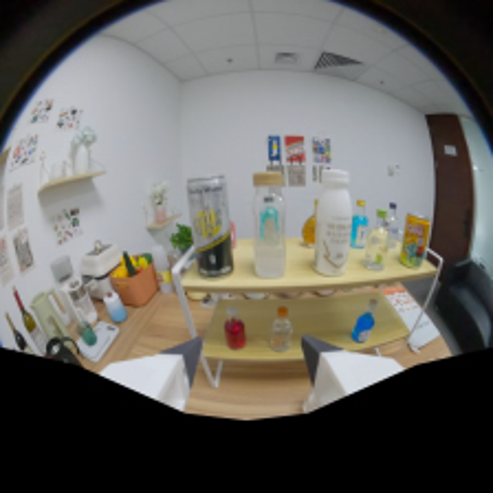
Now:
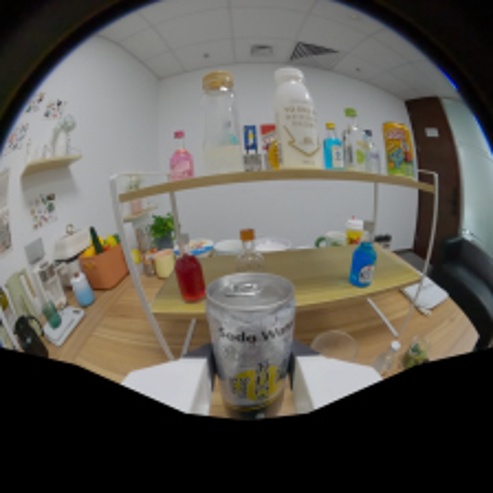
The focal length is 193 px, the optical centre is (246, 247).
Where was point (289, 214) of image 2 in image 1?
hidden
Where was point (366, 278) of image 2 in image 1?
[364, 337]
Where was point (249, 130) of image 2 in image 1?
[274, 141]
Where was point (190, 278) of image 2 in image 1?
[236, 336]
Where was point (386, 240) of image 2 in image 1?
hidden
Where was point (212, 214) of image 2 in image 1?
[234, 222]
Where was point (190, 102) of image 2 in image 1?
[214, 108]
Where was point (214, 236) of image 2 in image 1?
hidden
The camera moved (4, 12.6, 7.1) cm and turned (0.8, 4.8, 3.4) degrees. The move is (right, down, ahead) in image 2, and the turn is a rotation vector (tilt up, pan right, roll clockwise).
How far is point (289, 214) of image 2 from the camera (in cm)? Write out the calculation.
Match in image 1: hidden, so can't triangulate
Depth ≈ 204.4 cm
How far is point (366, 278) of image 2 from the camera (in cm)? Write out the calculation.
Match in image 1: (364, 337)
Lens distortion: too large to triangulate
Depth ≈ 24.5 cm
